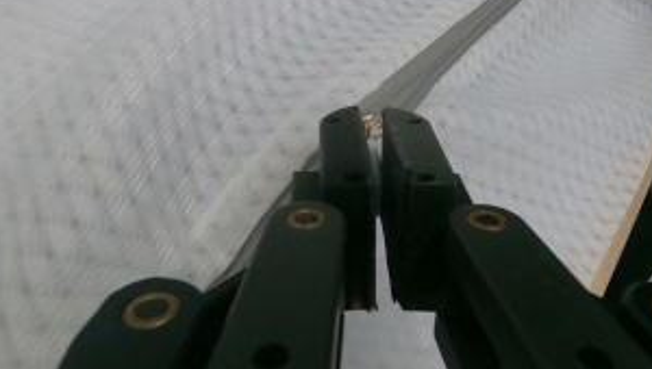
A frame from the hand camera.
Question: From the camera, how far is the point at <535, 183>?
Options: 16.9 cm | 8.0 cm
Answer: 16.9 cm

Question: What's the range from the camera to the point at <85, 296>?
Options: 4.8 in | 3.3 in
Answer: 4.8 in

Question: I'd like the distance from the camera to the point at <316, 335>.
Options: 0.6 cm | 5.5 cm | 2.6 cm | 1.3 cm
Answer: 5.5 cm

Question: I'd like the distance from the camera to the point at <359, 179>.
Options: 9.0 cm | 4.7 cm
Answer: 9.0 cm

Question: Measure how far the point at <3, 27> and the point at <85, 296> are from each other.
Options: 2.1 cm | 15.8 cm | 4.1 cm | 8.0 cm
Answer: 8.0 cm

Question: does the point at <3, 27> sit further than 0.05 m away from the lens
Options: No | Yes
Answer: Yes

